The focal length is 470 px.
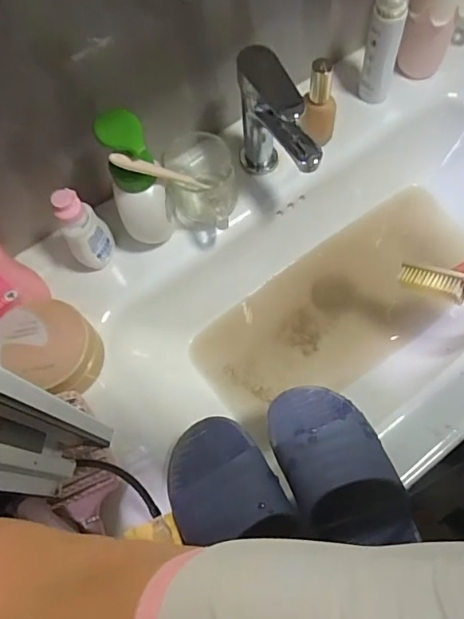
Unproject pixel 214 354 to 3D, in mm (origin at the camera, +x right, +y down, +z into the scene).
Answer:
(-19, 70, 657)

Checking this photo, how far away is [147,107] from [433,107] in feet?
1.330

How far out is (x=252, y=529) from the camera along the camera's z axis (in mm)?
379

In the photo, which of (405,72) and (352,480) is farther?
(405,72)

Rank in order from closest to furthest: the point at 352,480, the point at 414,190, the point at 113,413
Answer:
the point at 352,480 → the point at 113,413 → the point at 414,190

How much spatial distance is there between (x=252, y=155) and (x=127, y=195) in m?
0.197

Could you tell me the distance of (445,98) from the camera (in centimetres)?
70.4

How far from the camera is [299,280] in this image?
0.714 meters

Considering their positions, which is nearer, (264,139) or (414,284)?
(414,284)

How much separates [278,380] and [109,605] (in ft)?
1.544

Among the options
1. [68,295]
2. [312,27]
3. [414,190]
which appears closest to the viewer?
[68,295]

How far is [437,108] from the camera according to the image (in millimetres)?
699

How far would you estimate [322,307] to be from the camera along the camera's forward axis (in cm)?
69.2

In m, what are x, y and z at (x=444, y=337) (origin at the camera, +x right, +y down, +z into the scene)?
(0.295, 0.042, 0.607)

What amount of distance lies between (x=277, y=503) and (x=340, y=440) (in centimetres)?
8.8

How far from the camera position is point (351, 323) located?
26.51 inches

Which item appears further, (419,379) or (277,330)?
(277,330)

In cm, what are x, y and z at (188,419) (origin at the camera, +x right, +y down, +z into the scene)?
(-5.1, 14.7, 59.9)

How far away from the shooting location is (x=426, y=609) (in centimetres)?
11.0

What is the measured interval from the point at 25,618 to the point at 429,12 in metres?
0.737

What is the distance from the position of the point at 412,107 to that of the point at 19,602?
2.422ft

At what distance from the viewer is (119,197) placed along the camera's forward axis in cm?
56.1

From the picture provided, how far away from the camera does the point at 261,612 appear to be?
13.8 cm
